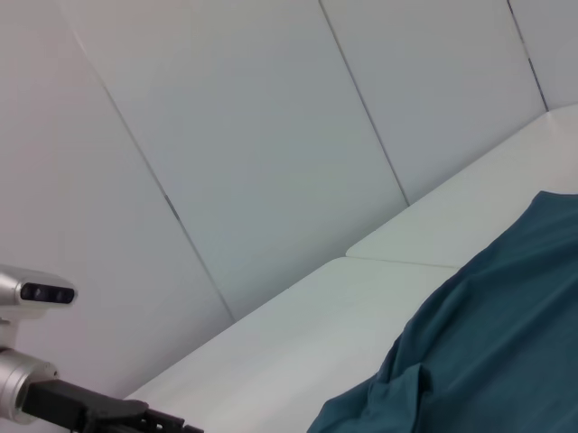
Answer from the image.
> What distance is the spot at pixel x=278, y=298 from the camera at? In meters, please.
0.912 m
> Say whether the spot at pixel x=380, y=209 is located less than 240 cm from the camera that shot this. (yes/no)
Yes
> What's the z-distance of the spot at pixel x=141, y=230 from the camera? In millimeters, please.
861 mm
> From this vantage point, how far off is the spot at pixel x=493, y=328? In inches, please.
20.8 in
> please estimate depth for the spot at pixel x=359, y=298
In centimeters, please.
75.4 cm
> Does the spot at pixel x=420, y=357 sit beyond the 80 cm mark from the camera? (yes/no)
No
